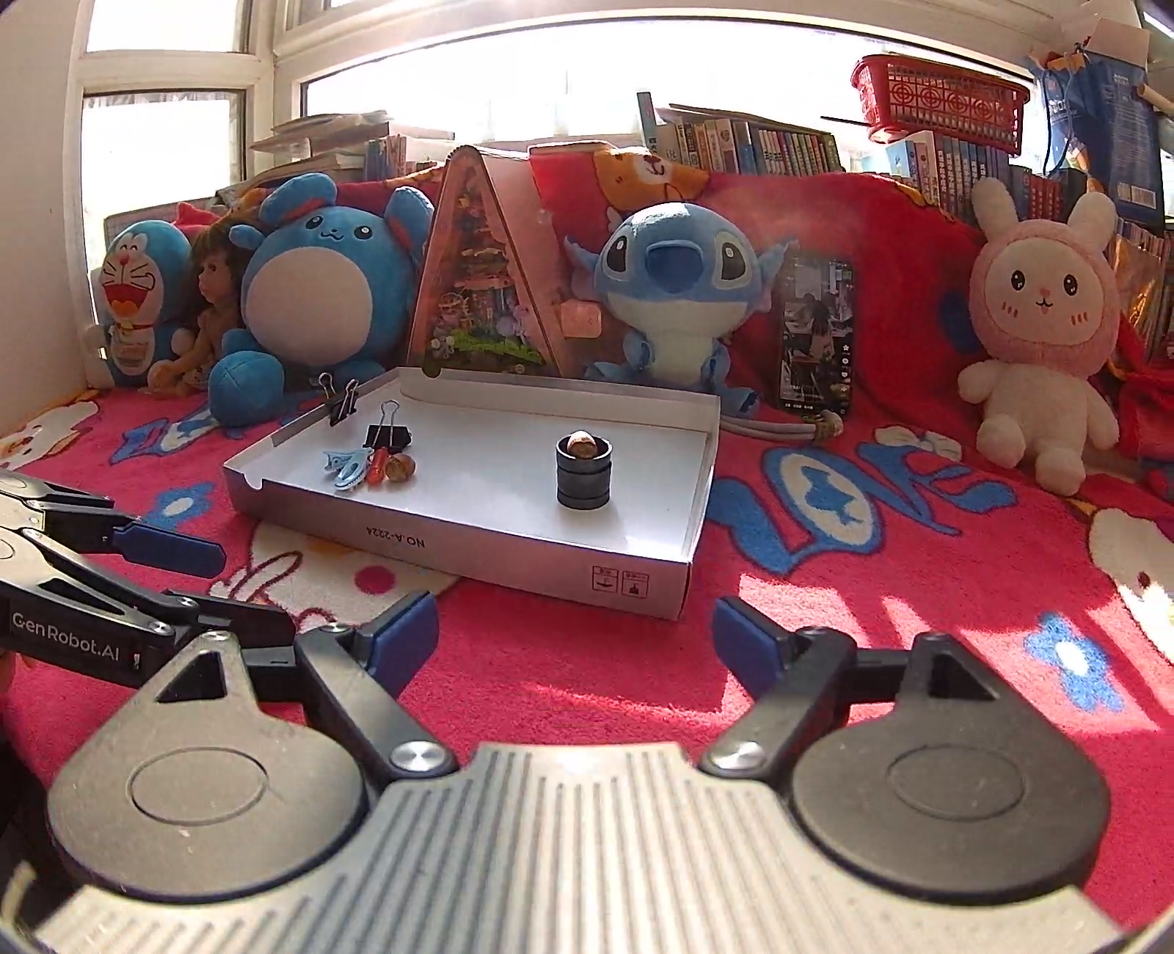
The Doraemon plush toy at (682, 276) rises 0.16 m from the bed.
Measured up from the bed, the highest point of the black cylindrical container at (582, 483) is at 0.03 m.
